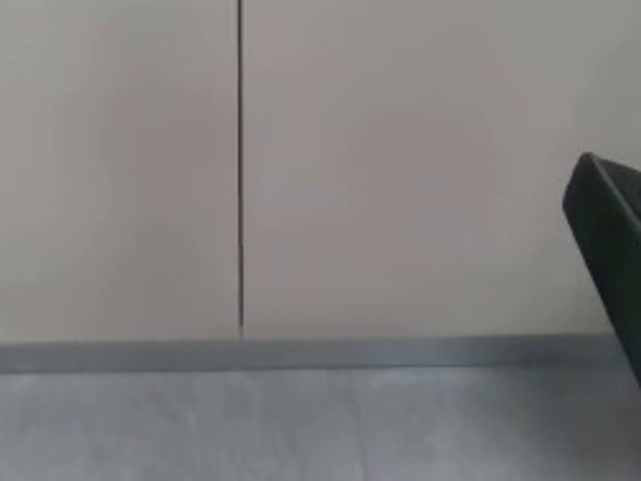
Work out how far the spot at (224, 34) is from the camera's viewpoint.
A. 29 centimeters B. 60 centimeters C. 86 centimeters D. 42 centimeters
Answer:
B.
Work out how far the spot at (520, 325) is from the camera's viewpoint.
A. 33 centimeters B. 87 centimeters C. 54 centimeters D. 21 centimeters
Answer:
B.
Work out how far the spot at (150, 469) is from the camera's viewpoint.
A. 85 centimeters B. 178 centimeters
Answer:
A.
